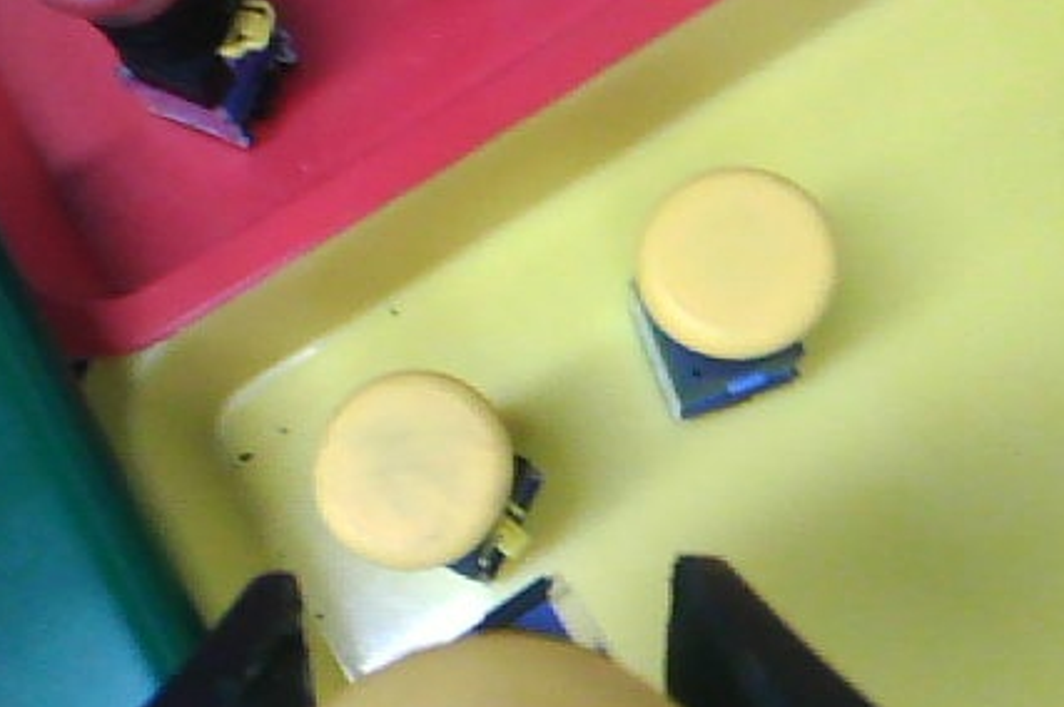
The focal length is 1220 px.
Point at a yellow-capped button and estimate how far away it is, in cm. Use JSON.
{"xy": [738, 245], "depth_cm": 23.1}
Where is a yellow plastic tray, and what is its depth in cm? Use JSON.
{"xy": [1010, 504], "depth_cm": 28.6}
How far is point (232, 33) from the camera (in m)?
0.297
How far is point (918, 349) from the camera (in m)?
0.297
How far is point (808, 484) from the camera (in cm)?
29.3
